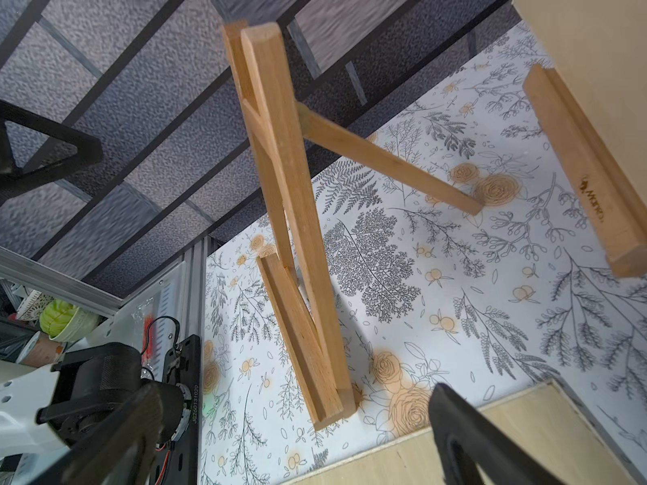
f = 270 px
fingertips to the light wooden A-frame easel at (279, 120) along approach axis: 7.3 centimeters
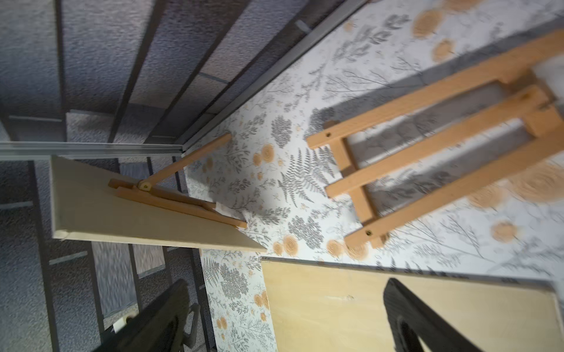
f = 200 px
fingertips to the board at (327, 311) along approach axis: 16.3 centimeters
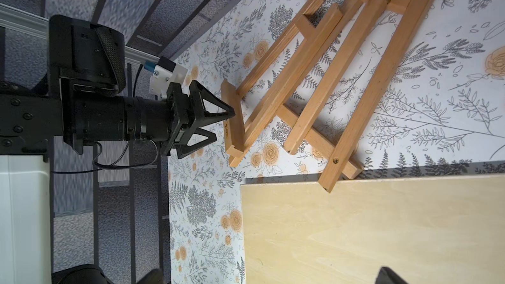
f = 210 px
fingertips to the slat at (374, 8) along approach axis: 24.8 centimeters
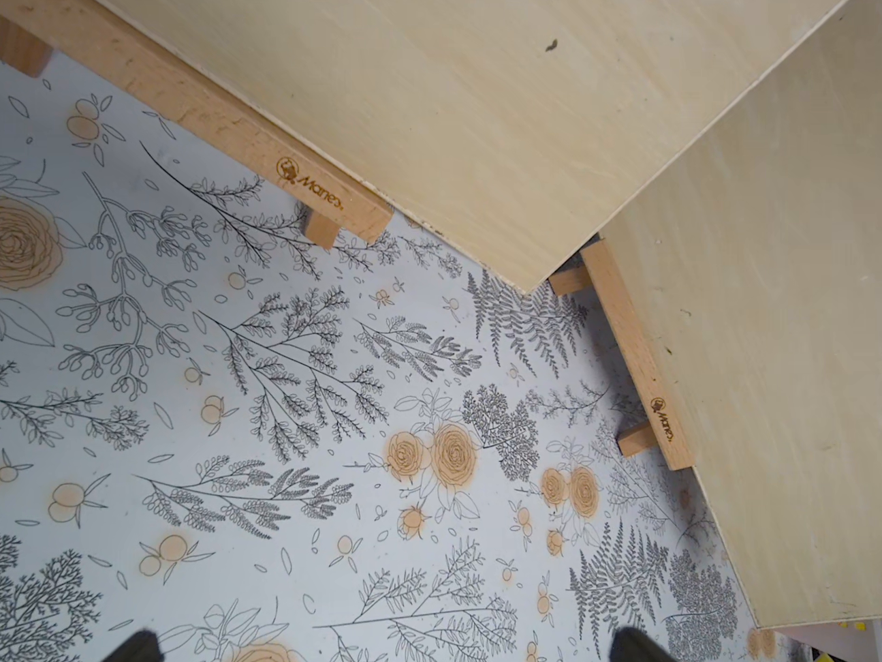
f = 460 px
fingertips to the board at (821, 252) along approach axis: 25.9 centimeters
